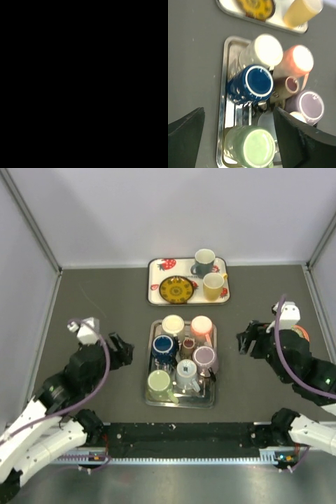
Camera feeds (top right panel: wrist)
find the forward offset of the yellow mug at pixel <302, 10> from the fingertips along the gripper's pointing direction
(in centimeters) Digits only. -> 39.4
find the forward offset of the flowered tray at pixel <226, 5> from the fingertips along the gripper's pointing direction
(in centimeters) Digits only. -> 39.4
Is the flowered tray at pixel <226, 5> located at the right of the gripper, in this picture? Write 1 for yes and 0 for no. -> 0
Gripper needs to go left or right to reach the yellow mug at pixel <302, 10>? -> right
